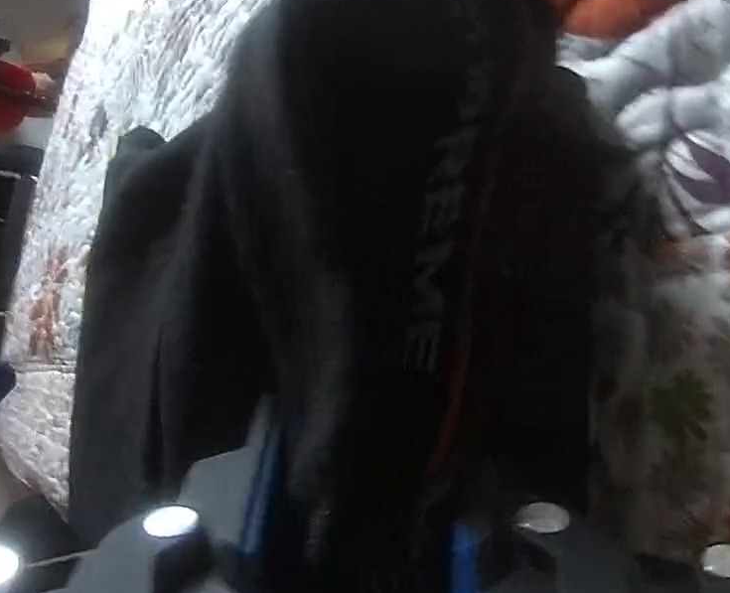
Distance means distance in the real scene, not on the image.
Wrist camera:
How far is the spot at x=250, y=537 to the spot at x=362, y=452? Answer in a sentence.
From the spot at x=250, y=537 to the spot at x=362, y=452 it is 2.2 centimeters.
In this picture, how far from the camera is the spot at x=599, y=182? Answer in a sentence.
Relative to the camera, the spot at x=599, y=182 sits at a depth of 13.1 centimeters.
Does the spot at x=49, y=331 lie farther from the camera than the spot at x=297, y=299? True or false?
True
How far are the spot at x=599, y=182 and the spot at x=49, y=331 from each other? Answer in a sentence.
The spot at x=599, y=182 and the spot at x=49, y=331 are 64.7 centimeters apart.
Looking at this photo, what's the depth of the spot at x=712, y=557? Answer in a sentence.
The camera sees the spot at x=712, y=557 at a depth of 6.9 centimeters.
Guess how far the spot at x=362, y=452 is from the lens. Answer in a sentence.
From the viewpoint of this photo, the spot at x=362, y=452 is 9.1 centimeters away.
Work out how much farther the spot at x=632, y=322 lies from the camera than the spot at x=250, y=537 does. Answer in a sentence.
Relative to the spot at x=250, y=537, the spot at x=632, y=322 is further back by 4.4 centimeters.
